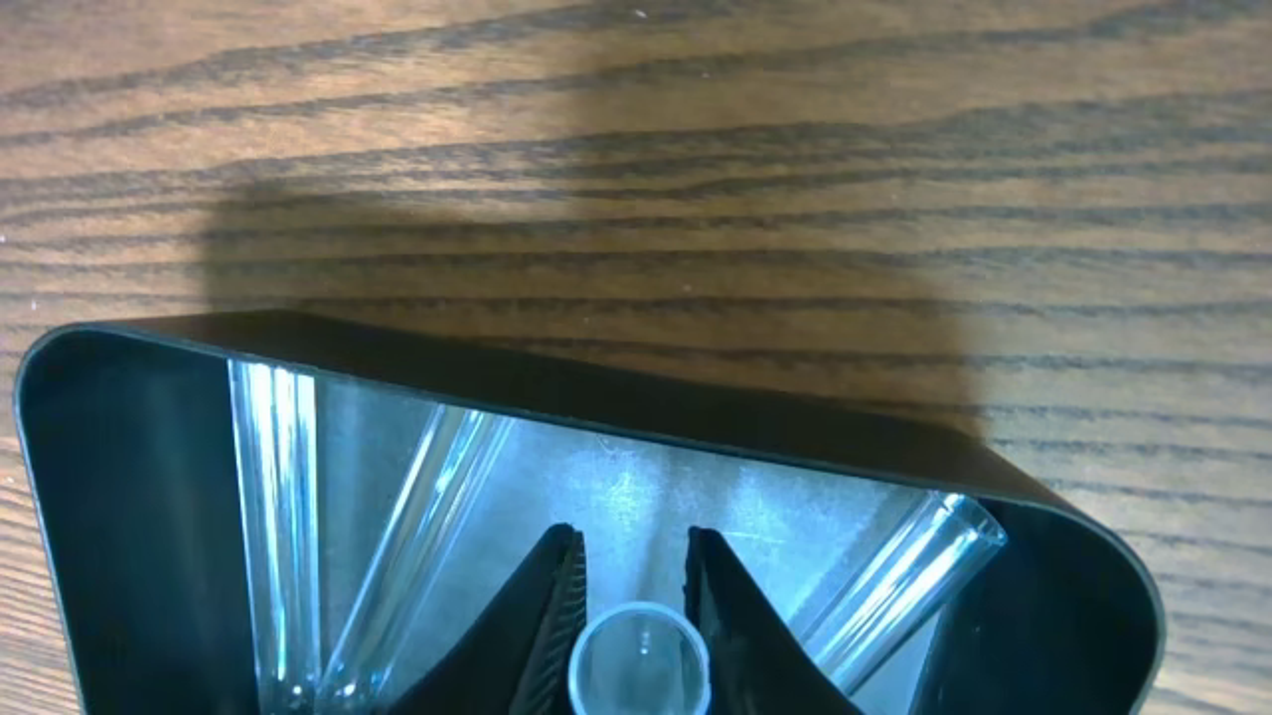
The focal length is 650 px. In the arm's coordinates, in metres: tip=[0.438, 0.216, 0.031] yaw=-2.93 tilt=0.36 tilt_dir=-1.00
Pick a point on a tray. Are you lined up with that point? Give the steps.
Tray: pixel (120, 457)
Spot straight below the gripper: (679, 447)
Gap right in the image ~ -0.110 m
Gap up in the image ~ 0.004 m
Image right, in the arm's axes = (cos(yaw), sin(yaw)) = (cos(-2.93), sin(-2.93)) = (-0.978, -0.210)
Image up, in the arm's axes = (-sin(yaw), cos(yaw)) = (0.210, -0.978)
Move = gap right * image right + gap up * image up = -0.110 * (-0.978, -0.210) + 0.004 * (0.210, -0.978) = (0.108, 0.019) m
Goal = tip + move = (0.438, 0.216) + (0.108, 0.019) = (0.546, 0.235) m
Distance to move = sqrt(0.108**2 + 0.019**2) = 0.110 m
Lined up (within 0.02 m)? 0.110 >= 0.02, so no
